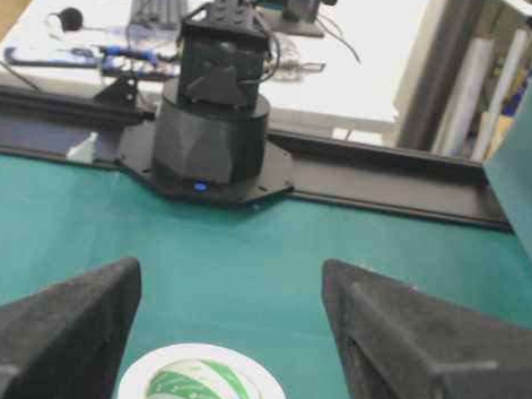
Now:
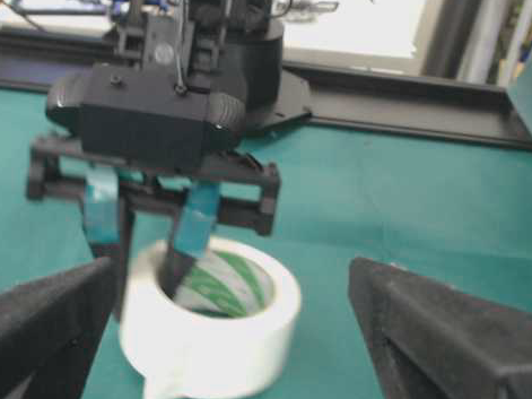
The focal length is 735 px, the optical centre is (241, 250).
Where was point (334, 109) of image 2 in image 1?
[316, 181]
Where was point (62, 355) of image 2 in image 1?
on the gripper
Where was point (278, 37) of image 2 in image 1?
[264, 115]
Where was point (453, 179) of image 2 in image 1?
[428, 259]
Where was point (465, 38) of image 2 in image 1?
[449, 90]
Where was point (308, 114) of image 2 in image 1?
[290, 189]
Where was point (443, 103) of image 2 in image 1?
[421, 177]
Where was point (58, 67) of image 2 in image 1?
[48, 129]
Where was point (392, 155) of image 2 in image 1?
[370, 232]
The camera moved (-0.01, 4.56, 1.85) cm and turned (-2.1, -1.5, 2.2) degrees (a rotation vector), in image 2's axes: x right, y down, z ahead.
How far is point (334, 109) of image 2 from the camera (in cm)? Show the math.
Same point in image 1: (316, 181)
Lens distortion: small
With the camera's turn undone = (316, 181) rotated by (2.1, 1.5, -2.2) degrees = (333, 150)
Parallax in y = 150 - 109 = 41 px
Pixels from centre = 150 - 250 = -100 px
Depth = (focal length * move down - pixels from centre * move ahead) / parallax = (735 * 4.56 - (-100) * 1.85) / 41 = (3351.6 - (-185)) / 41 = 3536.6 / 41 = 86.3 cm
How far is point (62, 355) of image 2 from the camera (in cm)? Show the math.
Same point in image 1: it moves with the camera, so can't triangulate
Estimated depth ~ 13.0 cm
